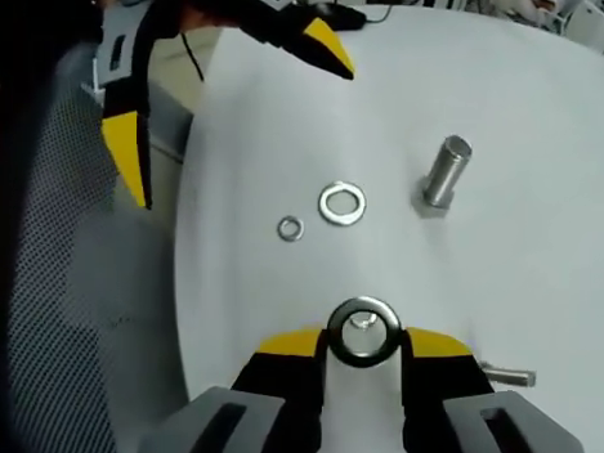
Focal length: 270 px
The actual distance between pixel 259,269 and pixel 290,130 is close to 12.8 centimetres.
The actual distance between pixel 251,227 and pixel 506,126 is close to 27.1 centimetres.
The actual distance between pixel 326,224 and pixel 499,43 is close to 43.3 centimetres.
